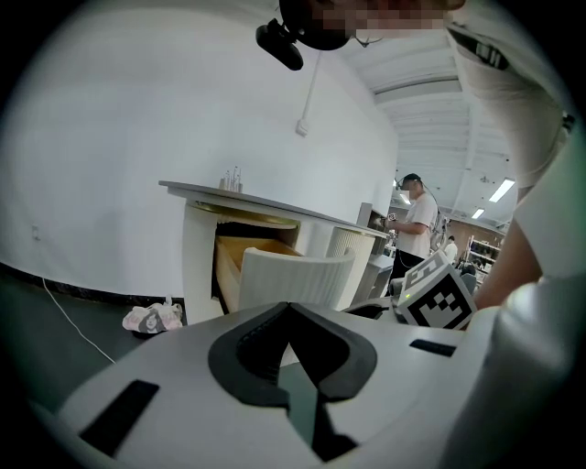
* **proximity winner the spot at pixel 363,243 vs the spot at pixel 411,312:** spot at pixel 411,312
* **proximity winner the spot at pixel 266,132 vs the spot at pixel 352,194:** spot at pixel 266,132
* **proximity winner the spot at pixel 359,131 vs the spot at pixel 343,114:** spot at pixel 343,114
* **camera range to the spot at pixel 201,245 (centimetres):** 29.3
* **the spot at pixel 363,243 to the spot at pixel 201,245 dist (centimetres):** 85.4
